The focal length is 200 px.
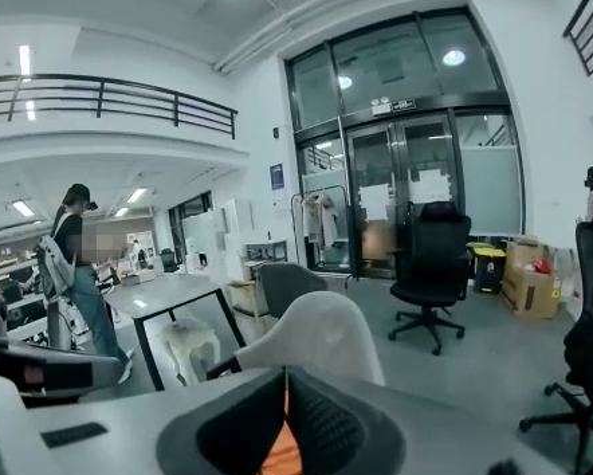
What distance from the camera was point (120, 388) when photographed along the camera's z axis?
0.969m

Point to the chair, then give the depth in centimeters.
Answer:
(318,326), 59.7 centimeters

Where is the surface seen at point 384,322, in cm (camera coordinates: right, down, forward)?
(87.0, 81.1, 178.0)

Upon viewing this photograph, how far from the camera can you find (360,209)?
10.646 ft

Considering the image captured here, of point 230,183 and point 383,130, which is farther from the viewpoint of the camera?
point 230,183

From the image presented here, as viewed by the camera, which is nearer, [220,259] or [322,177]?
[322,177]

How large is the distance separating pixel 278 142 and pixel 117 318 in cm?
408.6

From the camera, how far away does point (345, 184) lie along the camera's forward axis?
3.296 metres

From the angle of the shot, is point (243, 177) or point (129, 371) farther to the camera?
point (243, 177)

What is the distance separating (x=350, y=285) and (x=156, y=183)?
4.639 m

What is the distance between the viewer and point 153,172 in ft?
12.189

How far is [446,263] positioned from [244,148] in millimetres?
3989

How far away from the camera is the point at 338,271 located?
357.4 cm

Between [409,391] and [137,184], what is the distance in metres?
5.349

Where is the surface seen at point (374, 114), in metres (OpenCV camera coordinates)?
(1.195, -1.909, 2.856)

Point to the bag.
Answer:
(281, 464)

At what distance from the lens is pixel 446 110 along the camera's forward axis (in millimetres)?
2348

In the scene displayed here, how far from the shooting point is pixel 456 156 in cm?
235.9

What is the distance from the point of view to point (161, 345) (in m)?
1.657
